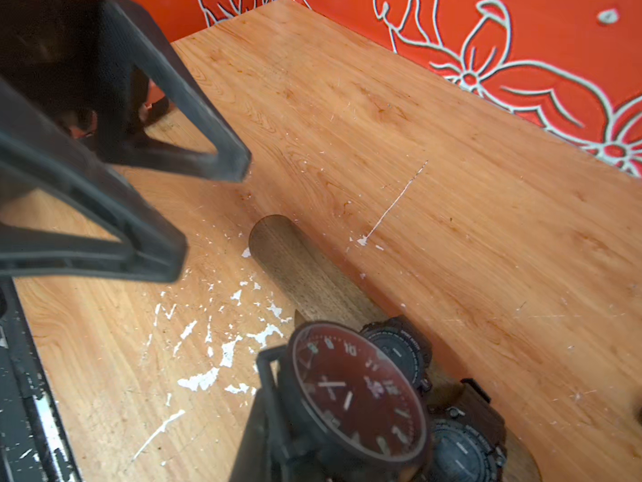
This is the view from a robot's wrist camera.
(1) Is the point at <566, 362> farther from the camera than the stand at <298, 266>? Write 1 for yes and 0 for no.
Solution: 1
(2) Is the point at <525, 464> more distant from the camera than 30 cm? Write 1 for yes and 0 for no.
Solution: 0
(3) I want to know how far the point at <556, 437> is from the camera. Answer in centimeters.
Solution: It's 30.3 cm away.
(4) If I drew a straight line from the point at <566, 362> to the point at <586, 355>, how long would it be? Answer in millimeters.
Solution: The distance is about 24 mm.
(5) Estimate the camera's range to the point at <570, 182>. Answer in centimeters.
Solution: Its depth is about 47.5 cm.
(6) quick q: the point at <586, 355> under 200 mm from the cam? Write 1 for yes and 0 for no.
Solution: 0
